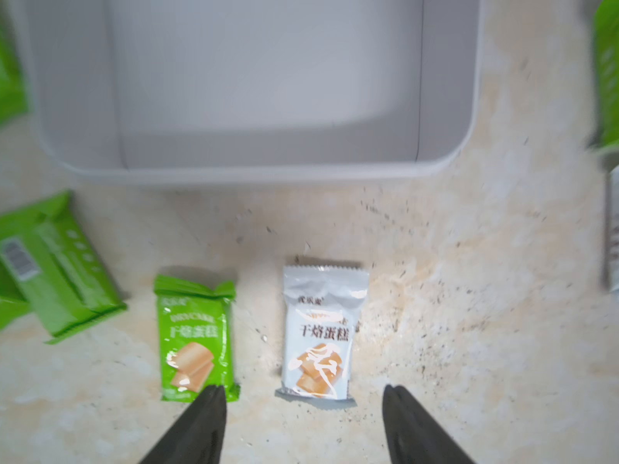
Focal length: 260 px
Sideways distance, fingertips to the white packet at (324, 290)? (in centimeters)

Right: 2.0 cm

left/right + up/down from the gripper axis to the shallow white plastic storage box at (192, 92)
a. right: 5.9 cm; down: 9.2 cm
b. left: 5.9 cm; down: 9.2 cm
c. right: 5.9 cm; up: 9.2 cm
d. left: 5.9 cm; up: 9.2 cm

d.

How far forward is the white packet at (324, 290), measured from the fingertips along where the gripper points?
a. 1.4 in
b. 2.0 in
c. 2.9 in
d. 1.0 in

c.

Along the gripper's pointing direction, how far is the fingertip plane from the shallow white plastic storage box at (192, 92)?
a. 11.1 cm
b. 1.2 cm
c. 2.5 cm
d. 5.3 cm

a.

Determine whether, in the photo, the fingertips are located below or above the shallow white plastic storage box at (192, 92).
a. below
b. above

a.

